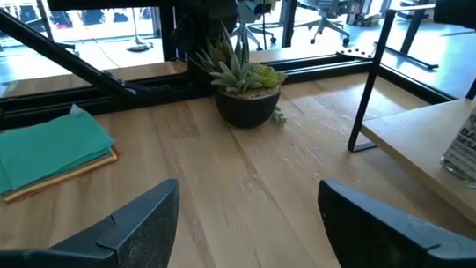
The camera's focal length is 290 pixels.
(1) How far is the potted plant @ [248, 82] in front of your fingers, counting only the gripper's forward direction in m?
Solution: roughly 0.297m
(2) Within 0.012m, is the end effector aimed at the potted plant @ [248, 82]? Return a boolean.
Solution: false
(3) How far to go forward till I'm level with the jar @ [471, 157] in m?
Solution: roughly 0.162m
(4) What is the lateral distance, with direction, from the gripper tips to the jar @ [471, 157] in m?
Solution: 0.235m to the right
